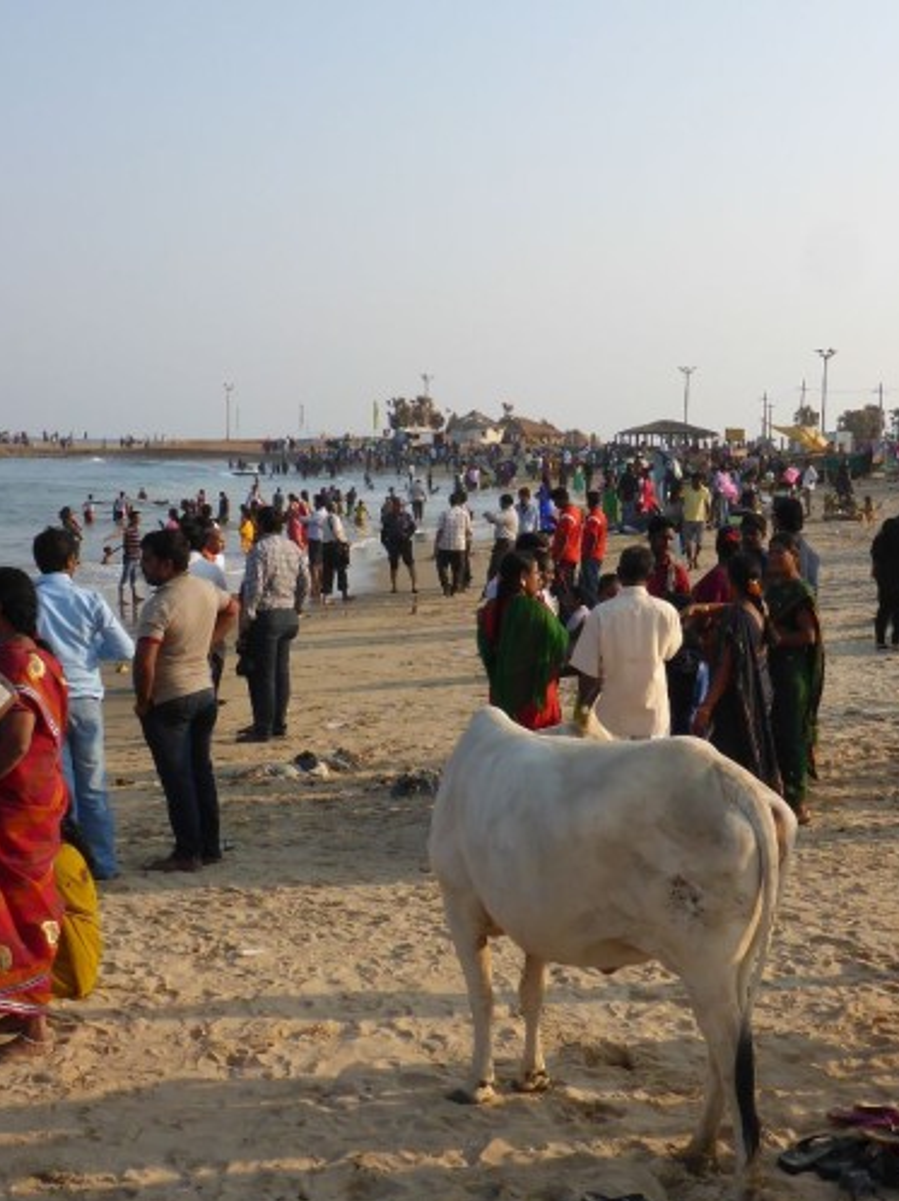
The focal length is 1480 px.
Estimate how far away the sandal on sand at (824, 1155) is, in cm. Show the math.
Edges: (778, 1156), (854, 1156)
Actual size ≈ 24.2 cm
Size in the image = 854 − 778 = 76 px
Distance = focal length × actual size ÷ size in the image = 1480 × 24.2 ÷ 76 = 471.3 cm
